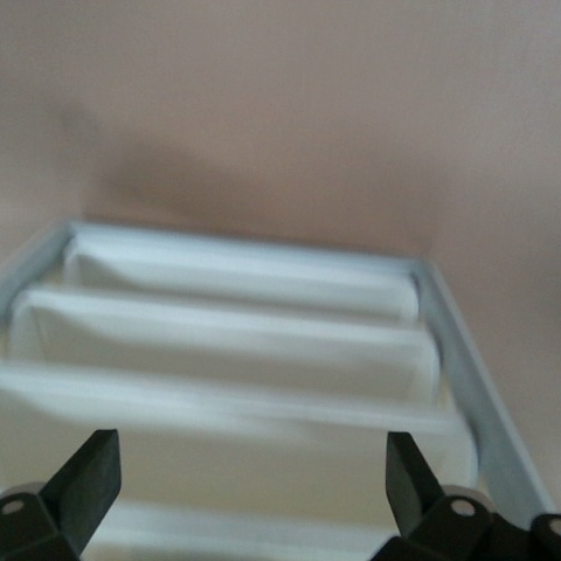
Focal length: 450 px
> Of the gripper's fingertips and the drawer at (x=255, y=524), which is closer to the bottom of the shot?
the drawer at (x=255, y=524)
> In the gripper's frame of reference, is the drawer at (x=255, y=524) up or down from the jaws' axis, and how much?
down: 34 millimeters
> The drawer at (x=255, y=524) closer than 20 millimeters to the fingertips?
no
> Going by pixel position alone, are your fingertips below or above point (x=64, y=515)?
above
